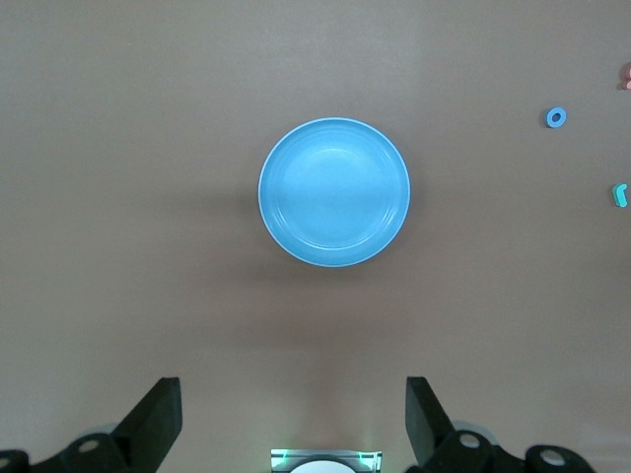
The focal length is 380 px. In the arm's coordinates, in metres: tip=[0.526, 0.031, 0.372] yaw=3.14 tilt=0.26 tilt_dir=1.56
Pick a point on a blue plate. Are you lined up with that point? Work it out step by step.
Blue plate: at (333, 184)
Spot straight below the gripper: (310, 193)
Offset right in the picture ≈ 0.030 m
Offset up in the picture ≈ 0.011 m
Picture right, in the arm's axes = (cos(yaw), sin(yaw)) = (cos(3.14), sin(3.14)) = (-1.000, 0.002)
Picture up, in the arm's axes = (-sin(yaw), cos(yaw)) = (-0.002, -1.000)
Move = offset right × picture right + offset up × picture up = 0.030 × (-1.000, 0.002) + 0.011 × (-0.002, -1.000) = (-0.030, -0.011) m
New position = tip + move = (0.526, 0.031) + (-0.030, -0.011) = (0.496, 0.020) m
Distance to move = √((-0.030)² + (-0.011)²) = 0.032 m
Lined up (within 0.02 m)? 0.032 ≥ 0.02, so no
